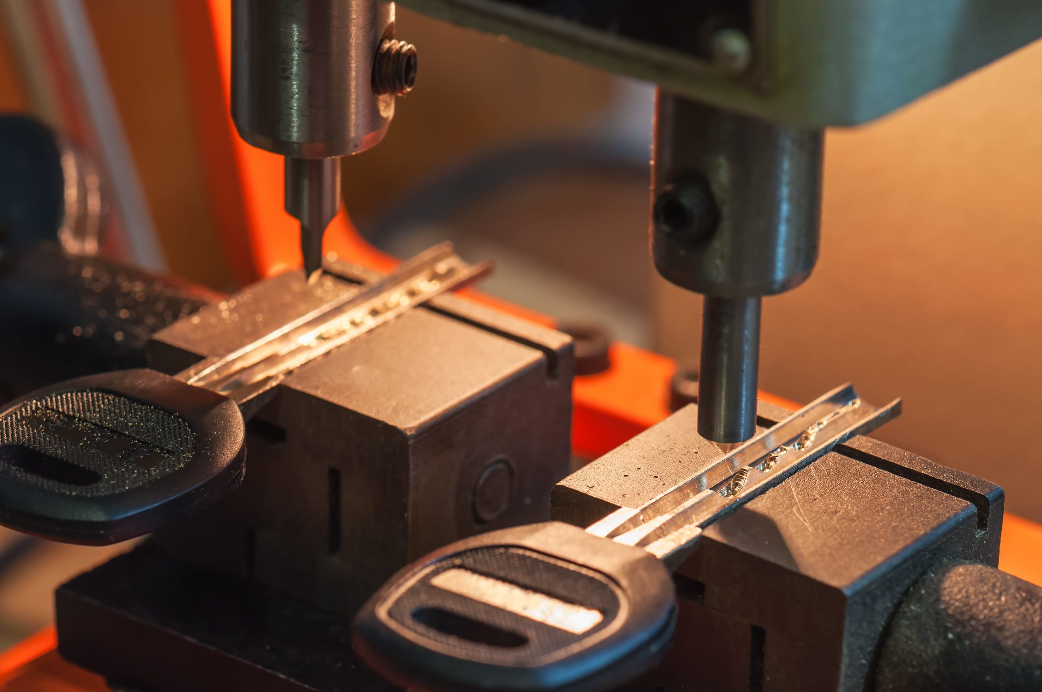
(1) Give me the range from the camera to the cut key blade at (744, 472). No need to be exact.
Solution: 23 cm
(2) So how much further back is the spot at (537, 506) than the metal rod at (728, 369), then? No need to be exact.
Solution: 6 cm
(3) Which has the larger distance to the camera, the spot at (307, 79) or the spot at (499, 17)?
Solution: the spot at (307, 79)
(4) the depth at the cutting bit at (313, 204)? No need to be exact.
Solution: 25 cm
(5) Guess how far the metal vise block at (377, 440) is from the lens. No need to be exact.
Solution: 25 cm
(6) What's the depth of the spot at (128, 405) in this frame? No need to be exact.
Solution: 24 cm
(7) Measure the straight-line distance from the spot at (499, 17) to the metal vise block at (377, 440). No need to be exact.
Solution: 7 cm
